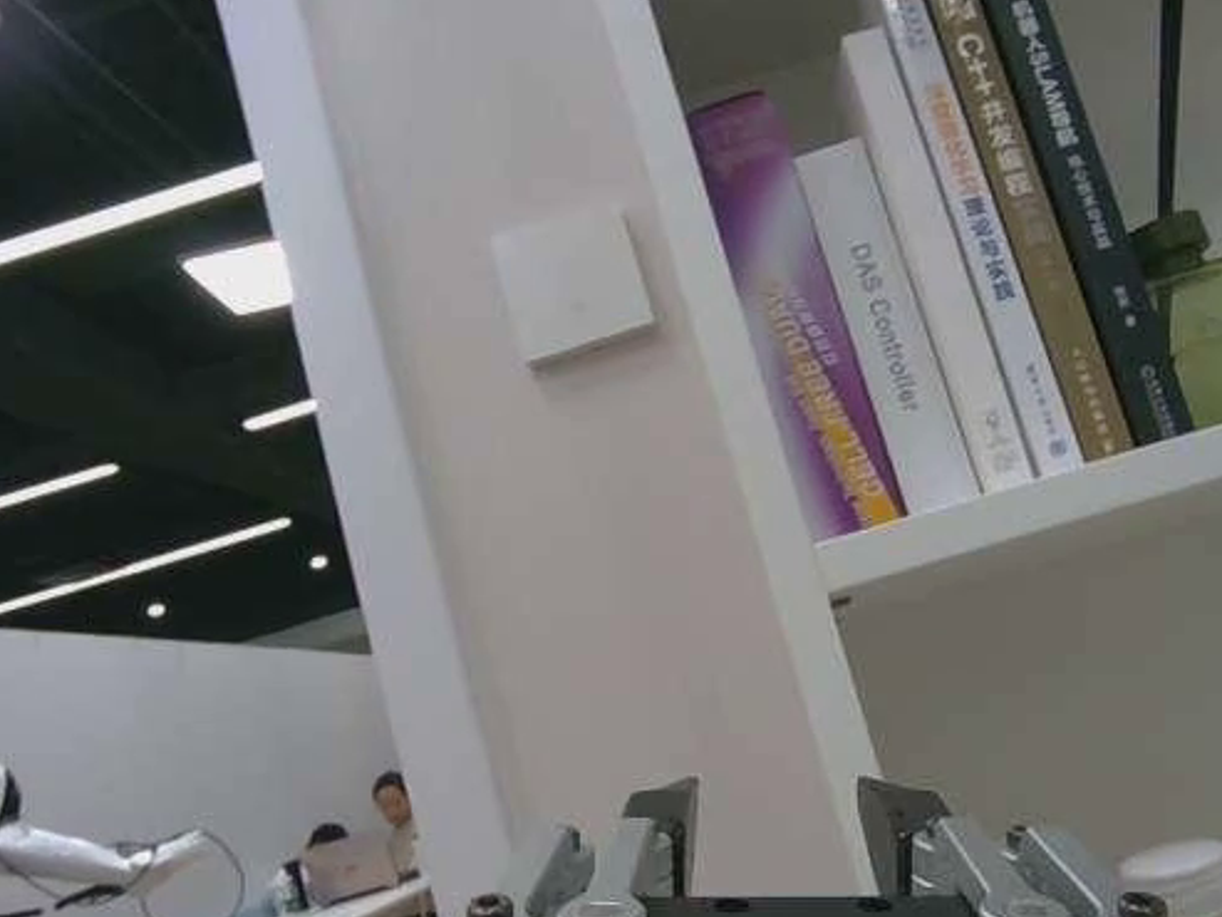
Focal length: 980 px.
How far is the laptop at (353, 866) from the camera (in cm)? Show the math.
Real size ≈ 35.9 cm
Edges: (306, 879), (392, 856)
Size in the image = √((392 − 306)² + (879 − 856)²) = 89 px
Depth = focal length × real size / size in the image = 980 × 35.9 / 89 = 395.3 cm
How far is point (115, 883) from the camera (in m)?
2.29
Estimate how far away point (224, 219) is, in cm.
451.5
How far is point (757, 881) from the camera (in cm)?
57.6
